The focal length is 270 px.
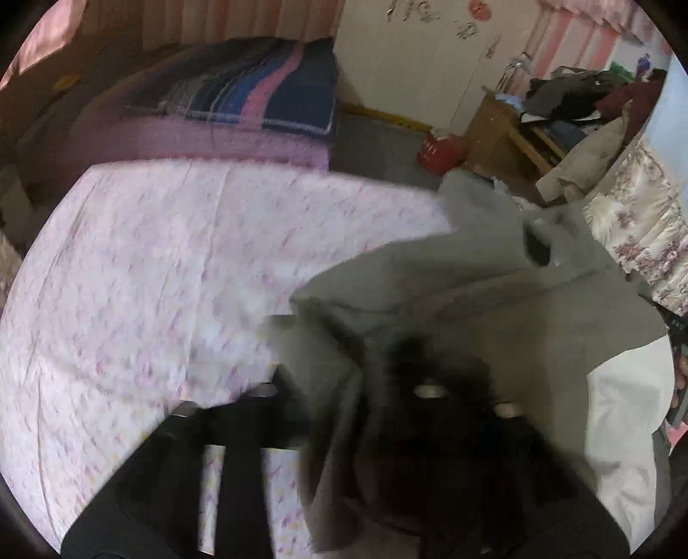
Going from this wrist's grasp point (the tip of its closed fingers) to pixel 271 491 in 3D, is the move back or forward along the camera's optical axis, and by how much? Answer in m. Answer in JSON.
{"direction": "back", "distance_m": 0.042}

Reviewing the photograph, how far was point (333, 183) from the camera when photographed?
0.686ft

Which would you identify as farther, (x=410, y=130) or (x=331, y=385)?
(x=410, y=130)

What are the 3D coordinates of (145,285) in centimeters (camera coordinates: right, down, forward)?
(-11.9, 0.6, 12.6)

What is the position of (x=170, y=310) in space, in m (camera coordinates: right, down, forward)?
(-0.096, 0.020, 0.123)

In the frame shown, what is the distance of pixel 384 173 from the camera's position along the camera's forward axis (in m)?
1.571

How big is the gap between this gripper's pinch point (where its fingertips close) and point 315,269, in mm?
51

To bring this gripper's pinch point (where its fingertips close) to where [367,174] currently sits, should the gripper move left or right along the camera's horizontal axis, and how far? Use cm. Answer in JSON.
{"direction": "right", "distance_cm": 13.5}

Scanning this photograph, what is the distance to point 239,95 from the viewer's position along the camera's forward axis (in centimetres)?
75.1

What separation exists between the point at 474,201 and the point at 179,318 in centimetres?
21.2

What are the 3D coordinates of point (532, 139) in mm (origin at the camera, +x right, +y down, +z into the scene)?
(1047, -752, 1053)

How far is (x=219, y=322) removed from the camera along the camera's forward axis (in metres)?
0.128

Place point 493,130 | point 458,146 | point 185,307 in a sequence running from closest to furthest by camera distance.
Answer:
1. point 185,307
2. point 493,130
3. point 458,146

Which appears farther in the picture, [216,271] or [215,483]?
[216,271]

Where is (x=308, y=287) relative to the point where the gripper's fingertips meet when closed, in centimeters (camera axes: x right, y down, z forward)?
(-2.0, -2.8, 1.4)

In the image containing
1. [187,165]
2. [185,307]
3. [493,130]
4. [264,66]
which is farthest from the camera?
[493,130]

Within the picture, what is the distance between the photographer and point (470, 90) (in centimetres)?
175.5

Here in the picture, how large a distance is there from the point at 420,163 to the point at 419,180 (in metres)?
0.218

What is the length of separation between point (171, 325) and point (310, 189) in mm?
140

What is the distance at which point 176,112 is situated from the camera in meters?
0.690

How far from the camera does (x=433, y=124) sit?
6.883 ft

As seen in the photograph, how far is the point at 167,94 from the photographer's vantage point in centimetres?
68.1

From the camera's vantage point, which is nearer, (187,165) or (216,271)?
(216,271)

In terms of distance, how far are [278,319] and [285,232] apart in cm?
6.3

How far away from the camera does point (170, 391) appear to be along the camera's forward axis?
101 millimetres

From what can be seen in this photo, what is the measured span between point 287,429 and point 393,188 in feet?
0.667

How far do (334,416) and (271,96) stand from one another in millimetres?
1017
